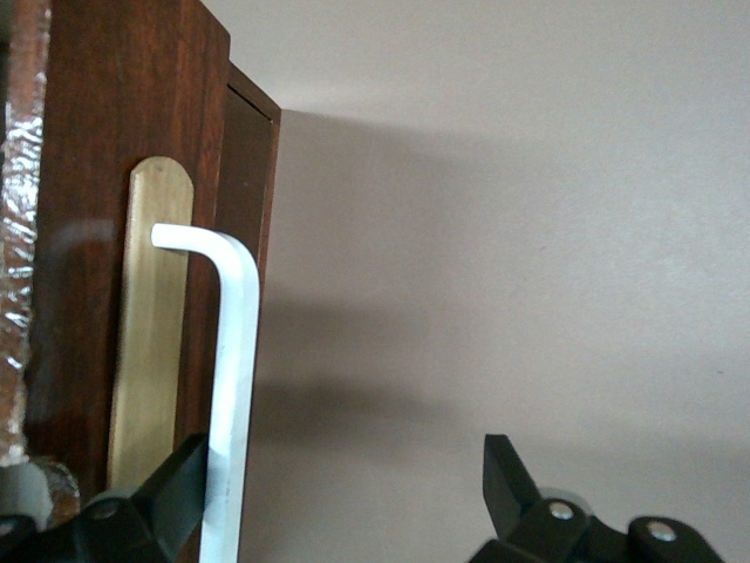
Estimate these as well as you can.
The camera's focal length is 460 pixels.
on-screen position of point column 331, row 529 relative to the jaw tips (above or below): below
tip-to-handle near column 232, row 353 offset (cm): 3.2 to the left, then 4.5 up, then 2.8 back
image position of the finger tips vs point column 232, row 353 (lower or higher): lower
